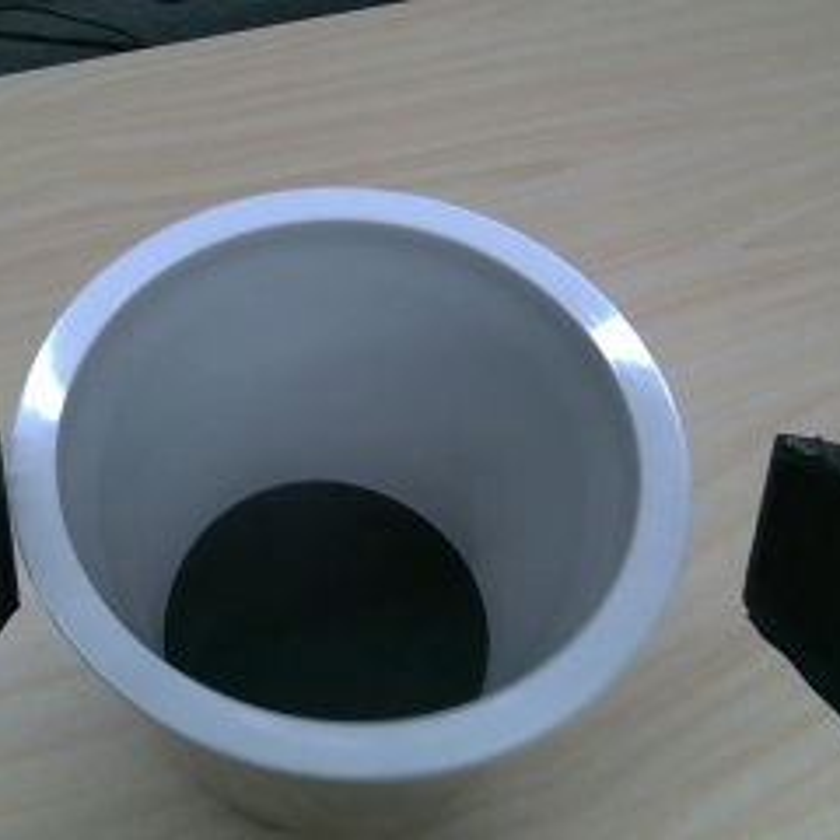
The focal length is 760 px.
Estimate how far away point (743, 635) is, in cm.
17.7
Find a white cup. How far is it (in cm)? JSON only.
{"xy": [337, 334], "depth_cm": 13.5}
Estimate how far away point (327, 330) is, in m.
0.135
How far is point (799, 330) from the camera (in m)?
0.228
